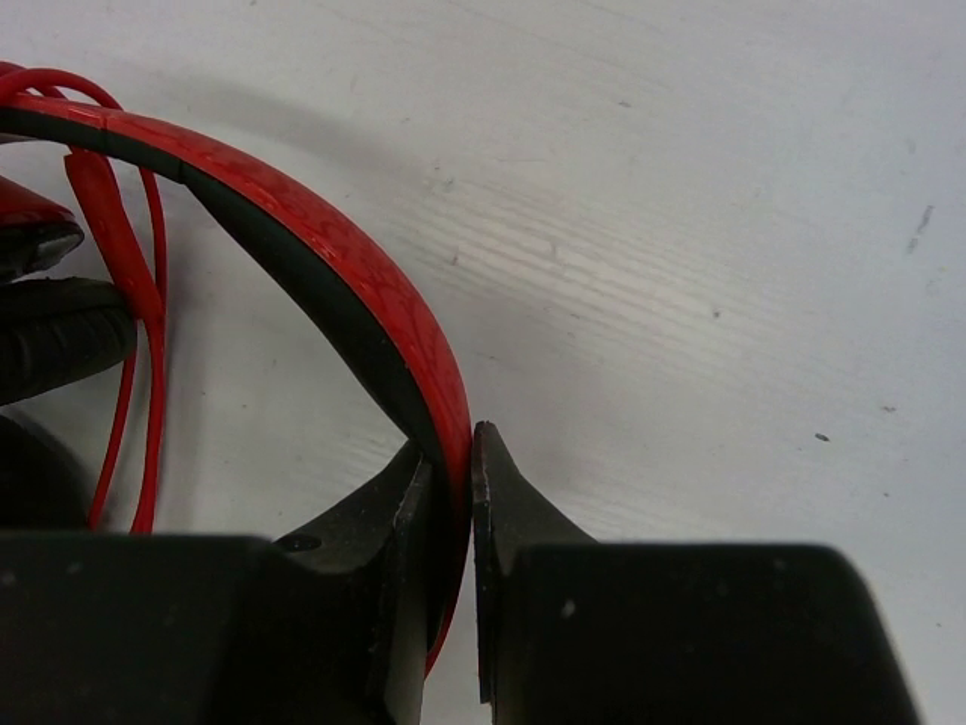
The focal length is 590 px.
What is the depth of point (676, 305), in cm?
18.1
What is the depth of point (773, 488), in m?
0.19
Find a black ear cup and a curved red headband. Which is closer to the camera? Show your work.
Black ear cup: at (68, 331), depth ≈ 14.2 cm
Curved red headband: at (334, 271), depth ≈ 11.0 cm
Depths: 11.0 < 14.2
Closer to the camera: curved red headband
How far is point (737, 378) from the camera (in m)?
0.18
